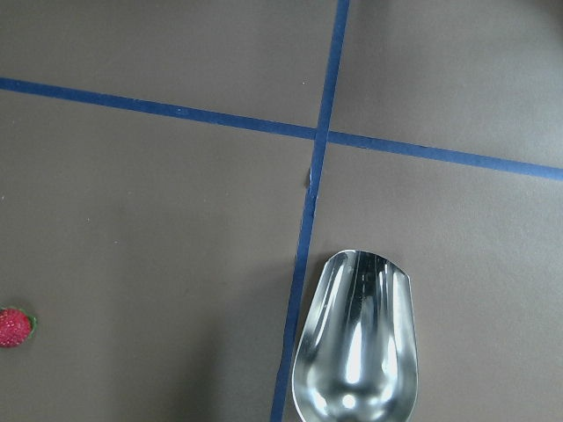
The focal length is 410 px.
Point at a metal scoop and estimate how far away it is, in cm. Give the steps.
Pixel: (357, 343)
Opposite edges: (301, 335), (415, 335)
Apparent size = 415 - 301 = 114 px
True size ≈ 9.5 cm
Depth = focal length · true size / apparent size = 410 · 9.5 / 114 = 34.2 cm
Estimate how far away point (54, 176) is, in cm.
34.3
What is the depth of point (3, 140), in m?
0.34
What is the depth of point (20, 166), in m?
0.34
